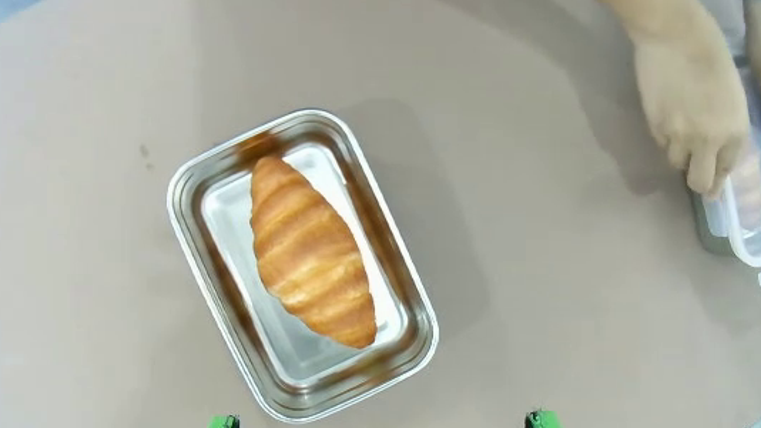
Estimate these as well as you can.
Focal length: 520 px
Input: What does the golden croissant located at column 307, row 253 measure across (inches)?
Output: Probably around 2.6in.
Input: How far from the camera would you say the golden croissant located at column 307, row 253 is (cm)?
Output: Estimated at 32.9cm.
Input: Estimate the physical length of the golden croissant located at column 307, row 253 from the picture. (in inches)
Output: Best guess, 4.8in.
